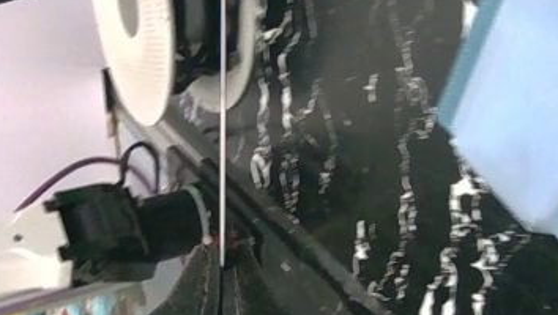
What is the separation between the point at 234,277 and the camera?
118 millimetres

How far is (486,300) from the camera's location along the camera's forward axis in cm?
34.2

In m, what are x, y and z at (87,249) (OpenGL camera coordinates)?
(-0.160, -0.077, -0.558)

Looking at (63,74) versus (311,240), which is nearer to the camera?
(311,240)

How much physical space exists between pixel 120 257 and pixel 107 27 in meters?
0.206

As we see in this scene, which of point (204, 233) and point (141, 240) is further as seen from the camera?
point (204, 233)

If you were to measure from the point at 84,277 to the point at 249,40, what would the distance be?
245 millimetres

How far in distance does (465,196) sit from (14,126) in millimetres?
664

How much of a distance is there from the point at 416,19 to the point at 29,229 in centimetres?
37.0

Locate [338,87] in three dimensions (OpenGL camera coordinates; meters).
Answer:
(0.035, 0.042, -0.417)

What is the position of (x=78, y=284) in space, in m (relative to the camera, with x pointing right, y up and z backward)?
(-0.172, -0.108, -0.569)

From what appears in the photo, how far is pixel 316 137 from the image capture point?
1.492 ft

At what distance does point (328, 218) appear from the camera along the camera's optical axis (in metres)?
0.460

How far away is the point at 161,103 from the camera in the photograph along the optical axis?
19.94 inches

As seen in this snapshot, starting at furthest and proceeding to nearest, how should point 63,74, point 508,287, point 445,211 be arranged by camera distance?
1. point 63,74
2. point 445,211
3. point 508,287

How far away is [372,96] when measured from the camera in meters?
0.388

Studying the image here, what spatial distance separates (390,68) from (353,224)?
0.111 m

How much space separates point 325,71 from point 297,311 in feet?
0.666

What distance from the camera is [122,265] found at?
1.898 feet

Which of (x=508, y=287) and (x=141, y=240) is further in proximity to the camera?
(x=141, y=240)

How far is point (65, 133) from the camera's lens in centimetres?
88.4

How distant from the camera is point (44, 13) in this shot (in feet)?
2.628

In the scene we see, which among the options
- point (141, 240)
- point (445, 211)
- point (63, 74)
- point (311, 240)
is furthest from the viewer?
point (63, 74)
